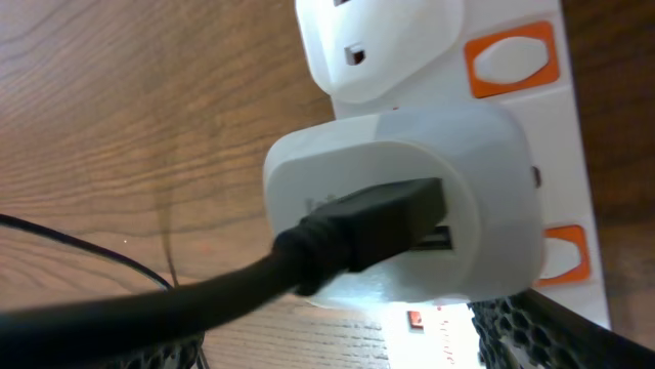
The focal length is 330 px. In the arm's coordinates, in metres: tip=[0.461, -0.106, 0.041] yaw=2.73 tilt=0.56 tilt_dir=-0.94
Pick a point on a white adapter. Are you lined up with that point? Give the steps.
White adapter: pixel (457, 144)
Spot straight below the gripper: (323, 305)
Offset right in the picture ~ 0.034 m
Offset up in the picture ~ 0.047 m
Picture right, in the arm's axes = (cos(yaw), sin(yaw)) = (cos(2.73), sin(2.73)) = (-0.916, 0.400)
Picture up, in the arm's axes = (-sin(yaw), cos(yaw)) = (-0.400, -0.916)
Move = offset right * picture right + offset up * picture up = 0.034 * (-0.916, 0.400) + 0.047 * (-0.400, -0.916) = (-0.050, -0.029) m
Goal = tip + move = (0.461, -0.106) + (-0.050, -0.029) = (0.411, -0.135) m
Length of the move = sqrt((-0.050)**2 + (-0.029)**2) = 0.058 m
Lined up (within 0.02 m)? 0.058 >= 0.02, so no
